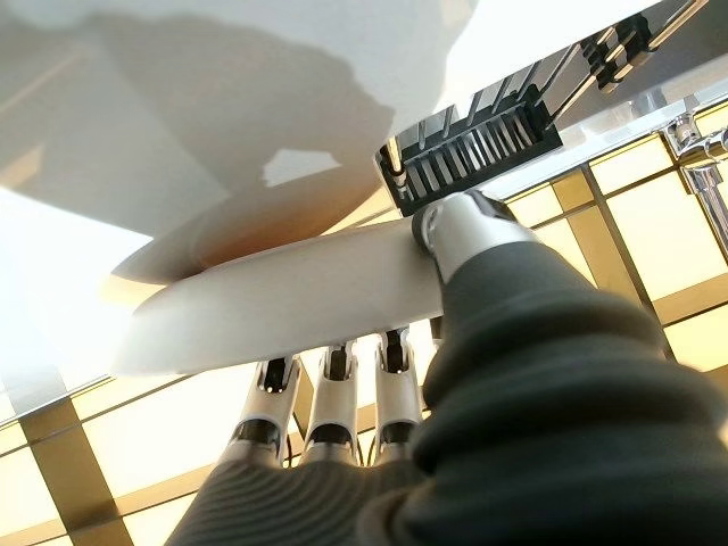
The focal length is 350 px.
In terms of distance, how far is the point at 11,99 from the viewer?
63mm

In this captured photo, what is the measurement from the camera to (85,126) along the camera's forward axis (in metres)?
0.075

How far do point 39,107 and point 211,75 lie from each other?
0.107 ft

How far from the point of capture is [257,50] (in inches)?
2.97

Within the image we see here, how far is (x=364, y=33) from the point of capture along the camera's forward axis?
0.084m

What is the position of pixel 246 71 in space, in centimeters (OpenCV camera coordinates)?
(-2.6, -4.7, 7.9)

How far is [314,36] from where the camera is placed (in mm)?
78

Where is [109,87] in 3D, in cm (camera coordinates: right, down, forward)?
(-5.0, -3.8, 6.9)

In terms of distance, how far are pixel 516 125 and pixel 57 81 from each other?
0.462 metres

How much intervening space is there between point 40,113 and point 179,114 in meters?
0.025

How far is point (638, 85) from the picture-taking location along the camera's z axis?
16.52 inches

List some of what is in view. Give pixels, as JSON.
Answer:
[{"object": "plate", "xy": [284, 299]}]

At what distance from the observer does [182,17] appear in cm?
6.2

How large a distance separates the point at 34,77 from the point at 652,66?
1.885 ft

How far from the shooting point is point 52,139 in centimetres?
7.4
